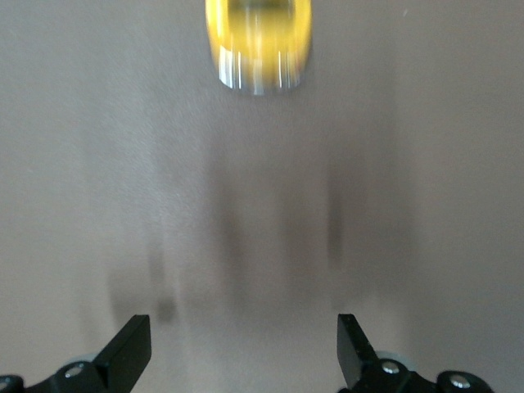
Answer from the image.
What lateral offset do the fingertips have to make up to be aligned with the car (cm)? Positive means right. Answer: 0.7
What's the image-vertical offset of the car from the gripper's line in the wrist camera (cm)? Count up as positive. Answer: 13.4
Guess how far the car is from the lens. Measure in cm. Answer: 14.5
